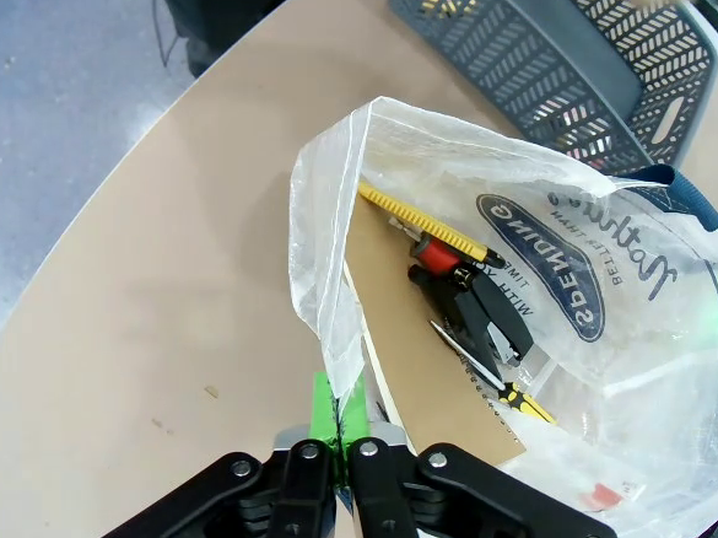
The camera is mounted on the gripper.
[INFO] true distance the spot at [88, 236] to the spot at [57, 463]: 220 mm
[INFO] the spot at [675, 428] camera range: 271 mm
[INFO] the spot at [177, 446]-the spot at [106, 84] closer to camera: The spot at [177, 446]
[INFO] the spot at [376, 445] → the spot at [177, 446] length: 315 mm
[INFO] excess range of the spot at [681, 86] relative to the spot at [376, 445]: 263 mm
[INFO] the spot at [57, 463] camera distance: 326 mm
